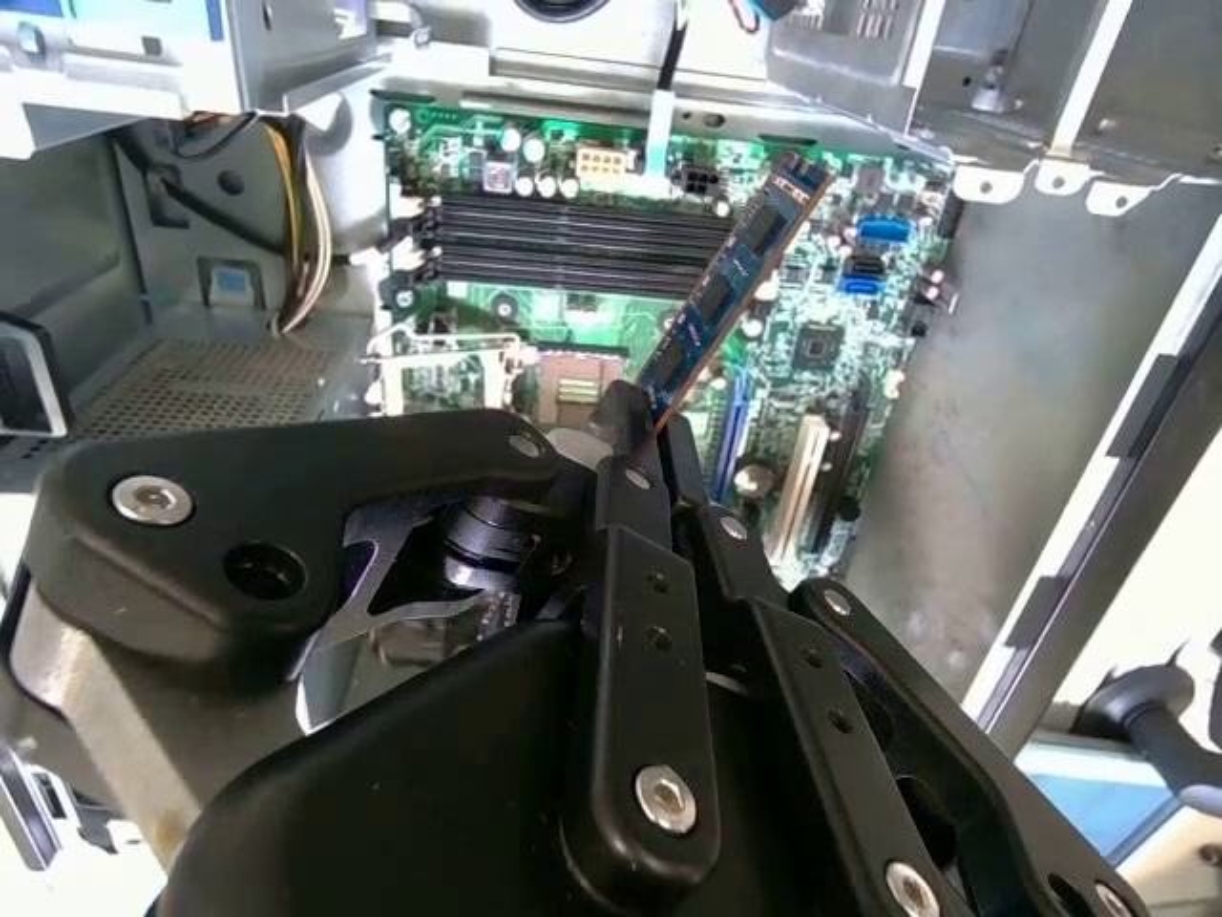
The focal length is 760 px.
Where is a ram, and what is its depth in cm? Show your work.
Position in the image: (737, 279)
Edge pixels: (655, 400), (810, 163)
Size in the image = √((810 − 655)² + (400 − 163)²) = 283 px
True size ≈ 5.2 cm
Distance = focal length × true size / size in the image = 760 × 5.2 / 283 = 14.0 cm
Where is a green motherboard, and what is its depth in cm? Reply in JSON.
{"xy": [842, 344], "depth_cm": 35.7}
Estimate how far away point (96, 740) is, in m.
0.065
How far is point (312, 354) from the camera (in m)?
0.305
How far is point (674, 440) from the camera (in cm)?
14.6
